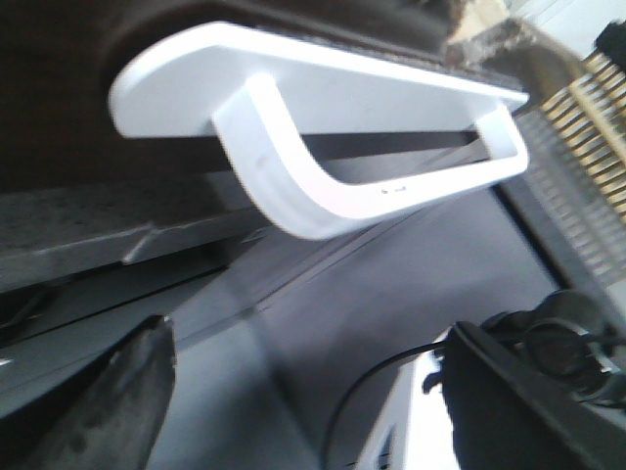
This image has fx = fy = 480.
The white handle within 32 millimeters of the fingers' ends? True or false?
false

